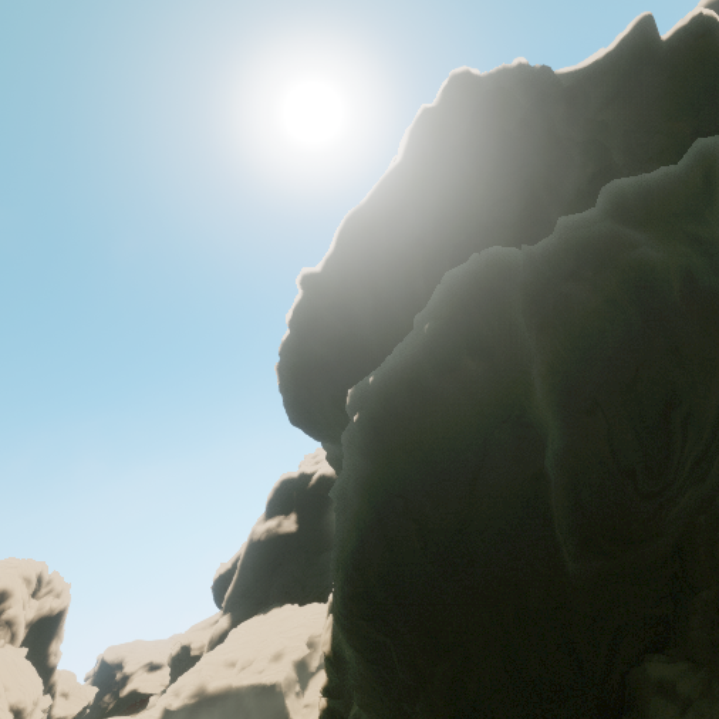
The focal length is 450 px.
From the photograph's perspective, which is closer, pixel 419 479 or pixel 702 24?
pixel 419 479

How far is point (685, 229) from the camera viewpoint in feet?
55.4

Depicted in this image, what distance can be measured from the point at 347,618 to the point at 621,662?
934 centimetres

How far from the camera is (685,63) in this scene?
37.9m

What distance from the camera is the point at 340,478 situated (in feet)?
62.6

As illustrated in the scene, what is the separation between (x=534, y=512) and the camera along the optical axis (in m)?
14.8

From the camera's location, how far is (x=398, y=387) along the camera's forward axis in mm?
15922

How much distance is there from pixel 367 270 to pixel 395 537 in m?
26.4

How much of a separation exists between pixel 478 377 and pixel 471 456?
2749mm

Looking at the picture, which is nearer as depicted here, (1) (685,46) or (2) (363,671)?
(2) (363,671)

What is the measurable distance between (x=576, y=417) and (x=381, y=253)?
25.9m

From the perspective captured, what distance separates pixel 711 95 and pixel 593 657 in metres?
44.1

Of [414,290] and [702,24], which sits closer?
[414,290]

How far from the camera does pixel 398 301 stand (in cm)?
3690

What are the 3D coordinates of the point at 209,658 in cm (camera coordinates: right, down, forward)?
(-2470, 4937, 7233)

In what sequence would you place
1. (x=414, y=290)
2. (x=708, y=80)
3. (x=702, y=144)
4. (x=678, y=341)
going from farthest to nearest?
1. (x=708, y=80)
2. (x=414, y=290)
3. (x=702, y=144)
4. (x=678, y=341)

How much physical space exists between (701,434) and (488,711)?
1038 centimetres

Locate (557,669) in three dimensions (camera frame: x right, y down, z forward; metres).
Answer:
(6.39, 10.02, 14.13)

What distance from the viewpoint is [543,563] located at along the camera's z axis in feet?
47.3

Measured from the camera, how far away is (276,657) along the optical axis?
2670 inches

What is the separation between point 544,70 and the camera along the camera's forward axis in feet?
122

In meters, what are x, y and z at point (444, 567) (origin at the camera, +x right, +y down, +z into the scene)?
(2.81, 6.94, 14.76)

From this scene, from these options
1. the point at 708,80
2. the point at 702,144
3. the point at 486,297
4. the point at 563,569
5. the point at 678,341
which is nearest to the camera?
the point at 678,341
